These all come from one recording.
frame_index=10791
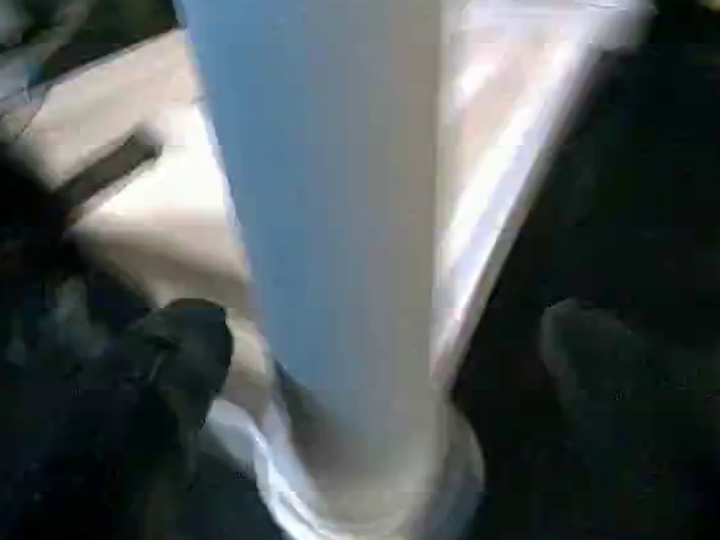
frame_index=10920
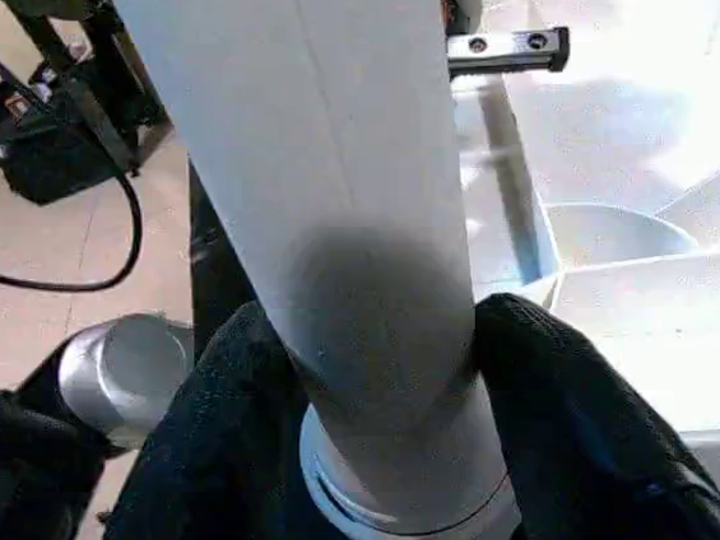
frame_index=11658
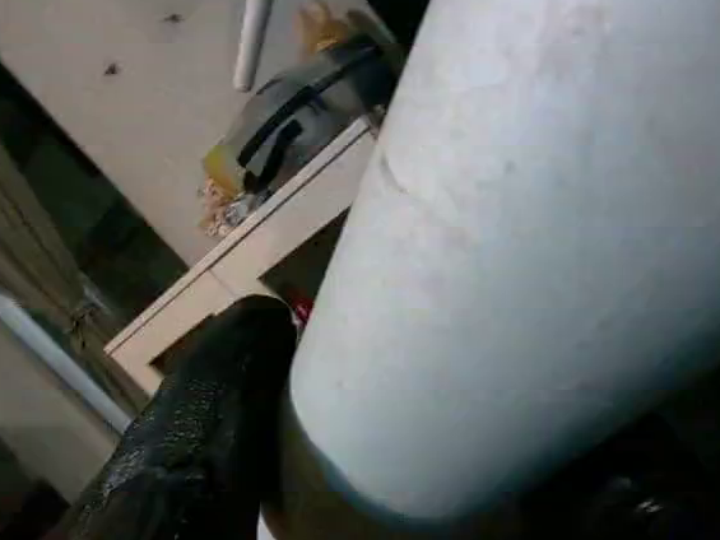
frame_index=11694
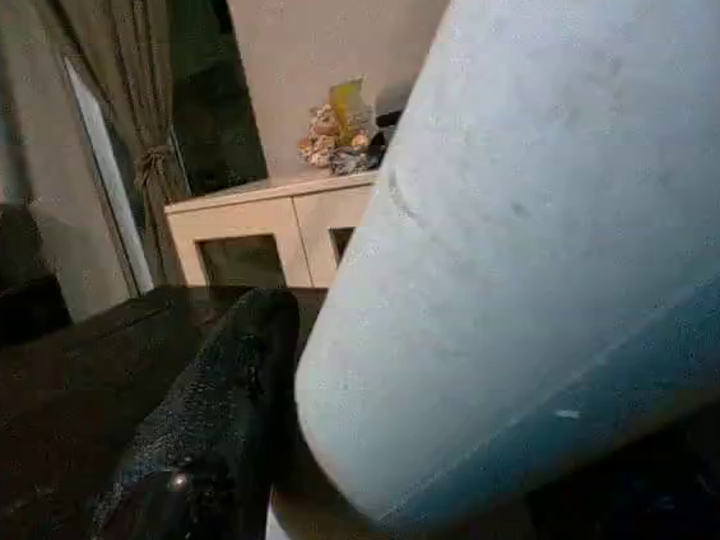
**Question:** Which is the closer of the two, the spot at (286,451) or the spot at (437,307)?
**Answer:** spot at (437,307)

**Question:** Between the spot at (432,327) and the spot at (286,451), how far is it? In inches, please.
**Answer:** 1.5

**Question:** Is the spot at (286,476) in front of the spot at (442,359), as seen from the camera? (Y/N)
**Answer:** N

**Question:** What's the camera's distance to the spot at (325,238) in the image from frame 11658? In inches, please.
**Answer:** 27.2

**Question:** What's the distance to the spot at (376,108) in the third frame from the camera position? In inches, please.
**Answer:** 26.2

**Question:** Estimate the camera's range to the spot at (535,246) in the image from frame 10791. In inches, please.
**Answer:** 11.8

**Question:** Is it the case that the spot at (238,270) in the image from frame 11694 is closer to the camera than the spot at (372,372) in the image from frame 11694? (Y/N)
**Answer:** N

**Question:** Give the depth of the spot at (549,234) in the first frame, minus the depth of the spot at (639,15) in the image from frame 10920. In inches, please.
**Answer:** -2.6

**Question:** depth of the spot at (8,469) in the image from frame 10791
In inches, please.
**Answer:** 7.9

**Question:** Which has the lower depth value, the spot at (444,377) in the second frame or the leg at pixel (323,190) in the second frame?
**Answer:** leg at pixel (323,190) in the second frame

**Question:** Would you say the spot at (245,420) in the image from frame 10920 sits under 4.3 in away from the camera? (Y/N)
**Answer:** Y

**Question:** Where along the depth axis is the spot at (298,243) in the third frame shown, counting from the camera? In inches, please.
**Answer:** 26.8

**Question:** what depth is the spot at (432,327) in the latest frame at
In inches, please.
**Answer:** 2.3

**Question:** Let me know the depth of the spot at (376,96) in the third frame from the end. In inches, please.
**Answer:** 2.4

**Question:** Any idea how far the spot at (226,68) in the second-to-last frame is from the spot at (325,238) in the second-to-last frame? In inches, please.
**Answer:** 17.6

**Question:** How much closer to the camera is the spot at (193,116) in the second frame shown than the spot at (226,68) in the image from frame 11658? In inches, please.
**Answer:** 33.8

